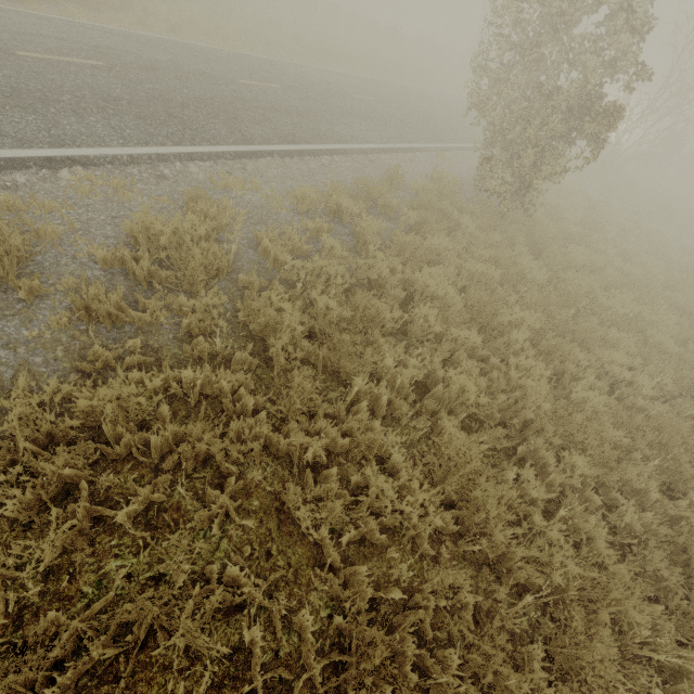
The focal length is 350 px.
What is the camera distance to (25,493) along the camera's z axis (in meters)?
2.50

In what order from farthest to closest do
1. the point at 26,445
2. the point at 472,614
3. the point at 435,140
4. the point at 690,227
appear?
the point at 690,227 > the point at 435,140 > the point at 472,614 > the point at 26,445

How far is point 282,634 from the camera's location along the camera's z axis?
8.59 feet

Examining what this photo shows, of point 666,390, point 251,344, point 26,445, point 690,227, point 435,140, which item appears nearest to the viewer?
point 26,445

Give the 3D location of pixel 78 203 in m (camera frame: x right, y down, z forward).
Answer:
(-3.72, -1.99, 4.81)

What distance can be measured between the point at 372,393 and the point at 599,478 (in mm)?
3075

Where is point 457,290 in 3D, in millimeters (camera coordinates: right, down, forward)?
(2064, -1068, 6508)

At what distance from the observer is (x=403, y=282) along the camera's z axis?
621 centimetres

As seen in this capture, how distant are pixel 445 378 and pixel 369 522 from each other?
2.20m

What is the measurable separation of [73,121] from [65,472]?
20.2 feet

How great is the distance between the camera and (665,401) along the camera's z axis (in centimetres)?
650

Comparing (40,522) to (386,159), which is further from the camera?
(386,159)

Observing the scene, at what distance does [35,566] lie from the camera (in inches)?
96.4

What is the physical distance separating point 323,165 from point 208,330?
6203 mm

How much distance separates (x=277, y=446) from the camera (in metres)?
3.40

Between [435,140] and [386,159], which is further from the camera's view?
[435,140]

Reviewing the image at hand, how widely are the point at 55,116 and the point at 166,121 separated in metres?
1.80

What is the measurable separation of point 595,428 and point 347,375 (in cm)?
354

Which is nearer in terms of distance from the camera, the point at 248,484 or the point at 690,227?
the point at 248,484

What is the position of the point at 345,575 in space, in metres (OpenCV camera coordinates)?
(-0.01, 1.94, 2.96)

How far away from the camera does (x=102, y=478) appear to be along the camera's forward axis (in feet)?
9.18

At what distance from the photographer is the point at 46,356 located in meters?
3.31
